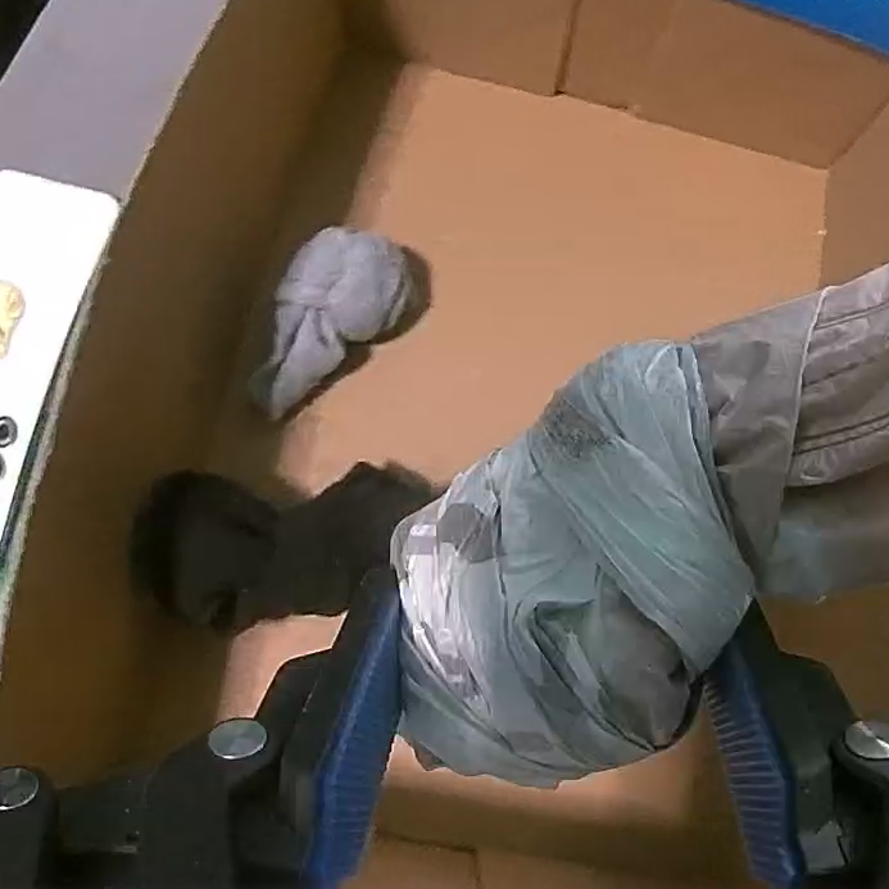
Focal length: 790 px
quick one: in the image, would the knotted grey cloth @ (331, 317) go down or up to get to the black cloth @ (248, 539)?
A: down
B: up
A

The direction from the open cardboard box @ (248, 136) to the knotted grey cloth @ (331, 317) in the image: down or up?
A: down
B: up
A

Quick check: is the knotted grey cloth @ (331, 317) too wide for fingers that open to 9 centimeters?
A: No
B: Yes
A

